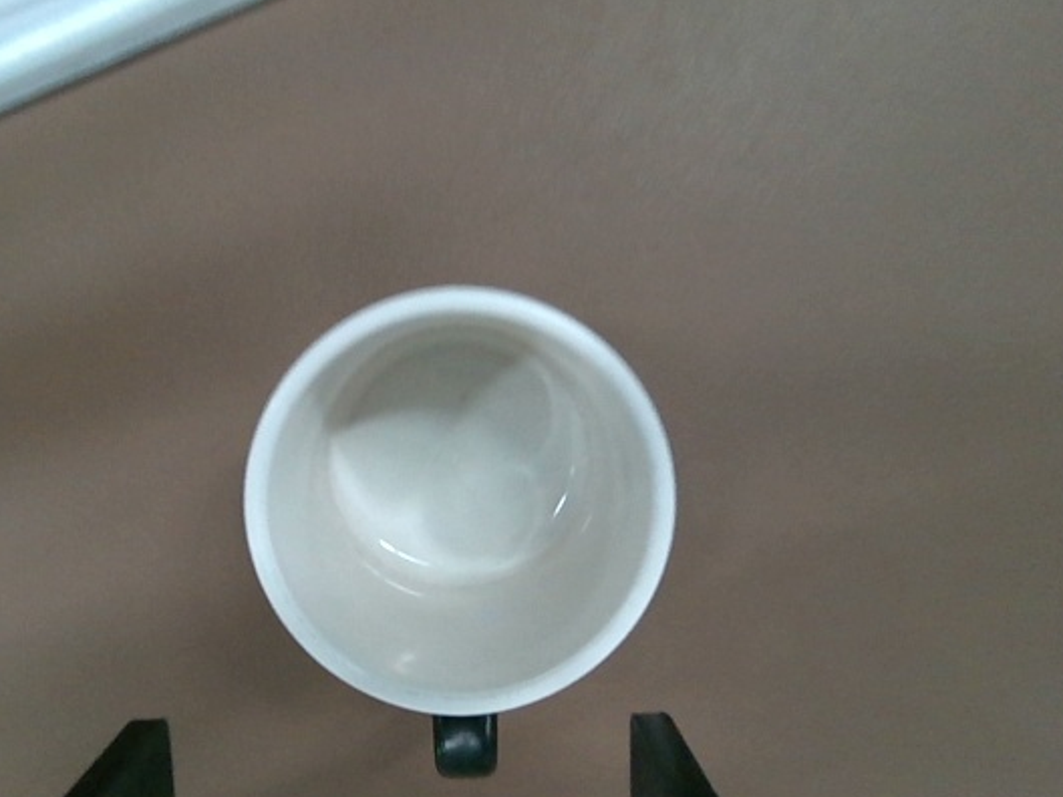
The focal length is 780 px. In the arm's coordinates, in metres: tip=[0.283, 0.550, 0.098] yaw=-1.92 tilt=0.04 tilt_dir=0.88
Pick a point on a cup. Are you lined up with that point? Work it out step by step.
Cup: at (460, 494)
Going straight down, the gripper lands at: (412, 673)
Offset right in the picture ≈ 0.011 m
Offset up in the picture ≈ 0.035 m
Picture right, in the arm's axes = (cos(yaw), sin(yaw)) = (cos(-1.92), sin(-1.92)) = (-0.342, -0.940)
Picture up, in the arm's axes = (-sin(yaw), cos(yaw)) = (0.940, -0.342)
Move = offset right * picture right + offset up * picture up = 0.011 * (-0.342, -0.940) + 0.035 * (0.940, -0.342) = (0.029, -0.022) m
New position = tip + move = (0.283, 0.550) + (0.029, -0.022) = (0.312, 0.528) m
Distance to move = sqrt(0.029^2 + (-0.022)^2) = 0.036 m
Lined up (within 0.02 m)? 0.036 >= 0.02, so no
